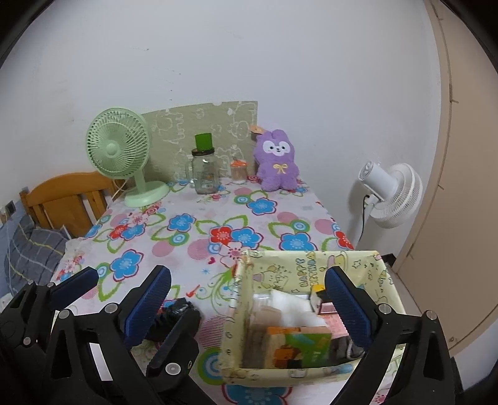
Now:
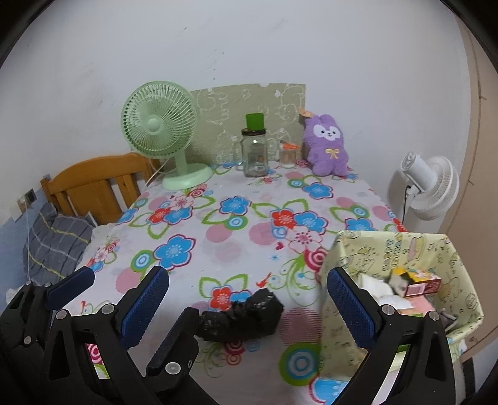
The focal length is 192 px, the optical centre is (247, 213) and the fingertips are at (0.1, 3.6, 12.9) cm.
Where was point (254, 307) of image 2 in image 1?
[172, 313]
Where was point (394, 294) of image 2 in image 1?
[312, 310]
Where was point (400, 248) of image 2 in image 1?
[316, 266]
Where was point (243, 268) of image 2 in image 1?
[178, 280]
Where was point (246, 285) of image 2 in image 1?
[177, 294]
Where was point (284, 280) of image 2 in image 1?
[210, 292]
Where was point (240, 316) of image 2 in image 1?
[164, 320]
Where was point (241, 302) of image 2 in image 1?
[167, 309]
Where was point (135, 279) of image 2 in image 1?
[94, 287]
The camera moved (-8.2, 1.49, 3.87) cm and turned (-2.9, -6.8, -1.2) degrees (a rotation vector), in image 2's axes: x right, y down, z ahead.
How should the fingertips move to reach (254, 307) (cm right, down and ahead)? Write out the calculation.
In image 1: (172, 313)
Lens distortion: too large to triangulate
Estimated depth ≈ 19.9 cm
Right of the camera ≈ 0.8 cm
Down from the camera ≈ 10.6 cm
From the fingertips = (right, down, depth) - fingertips = (0.8, 10.6, 19.9) - (0.1, 3.6, 12.9) = (0.7, 7.0, 7.0) cm
Between the fingers? no
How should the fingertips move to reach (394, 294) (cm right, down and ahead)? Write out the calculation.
In image 1: (312, 310)
Lens distortion: too large to triangulate
Estimated depth ≈ 18.3 cm
Right of the camera ≈ 19.6 cm
Down from the camera ≈ 10.8 cm
From the fingertips = (right, down, depth) - fingertips = (19.6, 10.8, 18.3) - (0.1, 3.6, 12.9) = (19.5, 7.2, 5.4) cm
Between the fingers? no
